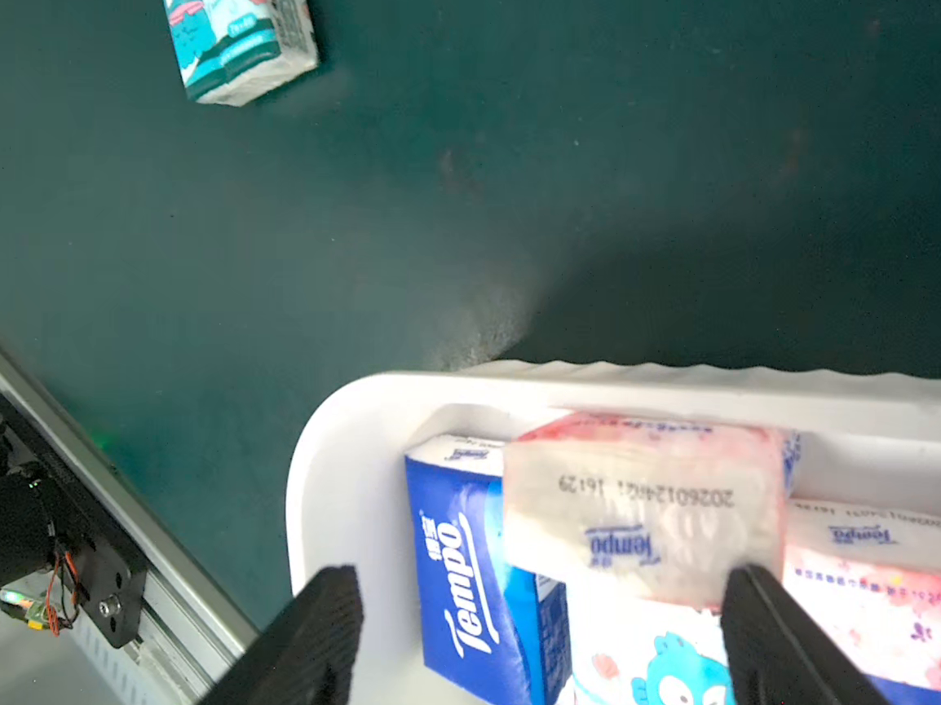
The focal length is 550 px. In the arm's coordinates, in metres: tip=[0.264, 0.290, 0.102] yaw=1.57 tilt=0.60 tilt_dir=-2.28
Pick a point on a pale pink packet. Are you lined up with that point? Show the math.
Pale pink packet: pixel (644, 503)
Going straight down, the gripper lands at: (585, 560)
Offset right in the image ~ 0.012 m
Offset up in the image ~ 0.013 m
Image right, in the arm's axes = (cos(yaw), sin(yaw)) = (cos(1.57), sin(1.57)) = (0.001, 1.000)
Image up, in the arm's axes = (-sin(yaw), cos(yaw)) = (-1.000, 0.001)
Move = offset right * image right + offset up * image up = 0.012 * (0.001, 1.000) + 0.013 * (-1.000, 0.001) = (-0.013, 0.012) m
Target = tip + move = (0.264, 0.290) + (-0.013, 0.012) = (0.251, 0.302) m
Distance to move = sqrt((-0.013)**2 + 0.012**2) = 0.018 m
Lined up (within 0.02 m)? 0.018 < 0.02, so yes
